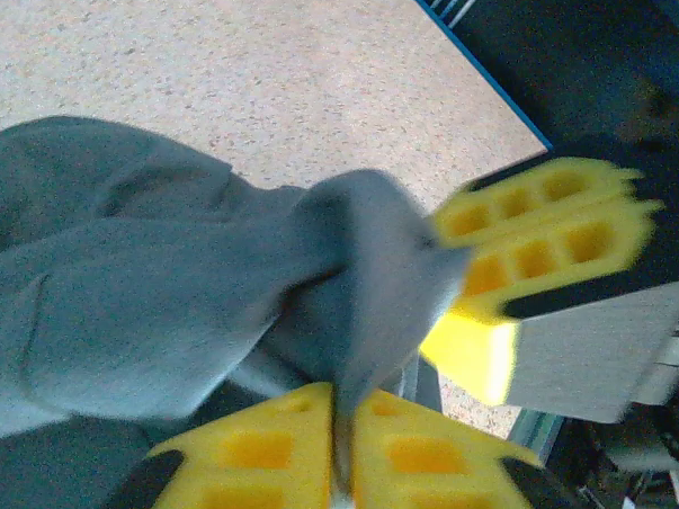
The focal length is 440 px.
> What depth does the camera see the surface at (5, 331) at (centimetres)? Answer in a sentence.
In camera coordinates, the surface at (5, 331) has a depth of 12.7 centimetres.
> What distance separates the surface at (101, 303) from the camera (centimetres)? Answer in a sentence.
The z-distance from the camera to the surface at (101, 303) is 11.8 centimetres.
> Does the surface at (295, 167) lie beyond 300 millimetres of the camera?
yep
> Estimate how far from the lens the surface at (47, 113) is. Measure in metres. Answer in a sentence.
The surface at (47, 113) sits 0.282 metres from the camera.
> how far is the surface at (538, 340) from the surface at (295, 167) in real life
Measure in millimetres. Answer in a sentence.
The surface at (295, 167) and the surface at (538, 340) sit about 292 millimetres from each other.
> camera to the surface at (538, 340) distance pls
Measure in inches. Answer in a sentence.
The estimated depth of the surface at (538, 340) from the camera is 3.6 inches.
